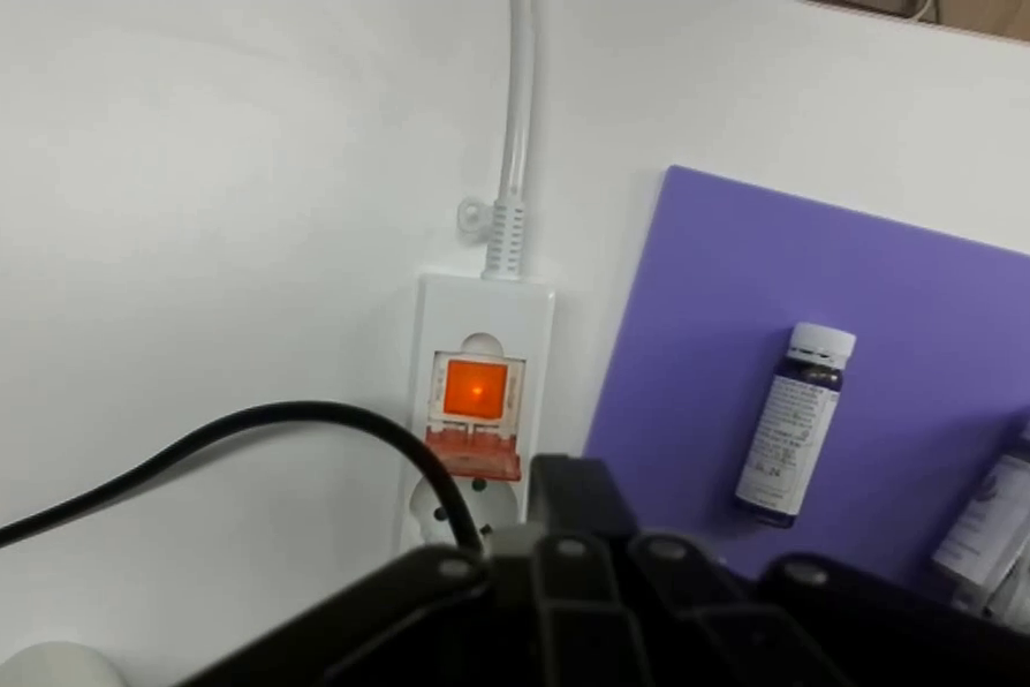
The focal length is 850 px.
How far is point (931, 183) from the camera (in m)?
0.329
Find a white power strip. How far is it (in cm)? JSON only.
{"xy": [485, 318], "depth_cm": 29.9}
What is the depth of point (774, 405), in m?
0.327
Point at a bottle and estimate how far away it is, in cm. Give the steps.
Position in the image: (802, 399)
Endpoints: (761, 521), (825, 327)
Apparent span = √((825 - 761)² + (521 - 327)²) = 204 px
True span ≈ 7.8 cm
Distance from the camera = focal length · true span / apparent span = 850 · 7.8 / 204 = 32.5 cm
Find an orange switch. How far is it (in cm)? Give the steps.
Position in the image: (475, 378)
Endpoints: (446, 386), (505, 393)
Apparent span = √((505 - 446)² + (393 - 386)²) = 59 px
True span ≈ 2.2 cm
Distance from the camera = focal length · true span / apparent span = 850 · 2.2 / 59 = 31.7 cm
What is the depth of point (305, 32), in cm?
31.9
